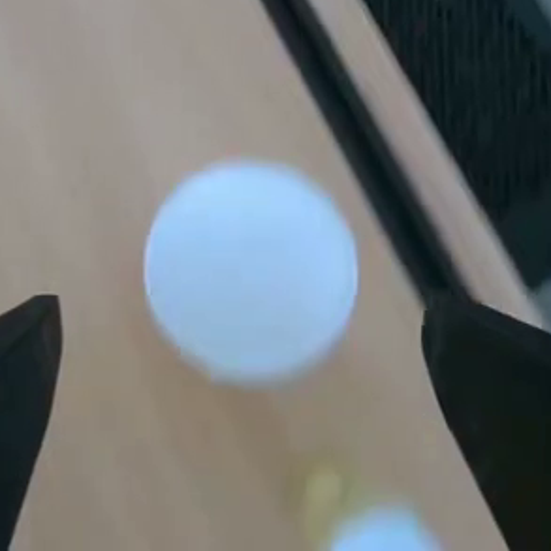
Is the breadth of the white-capped medicine bottle smaller than 4 inches? True or false?
=> true
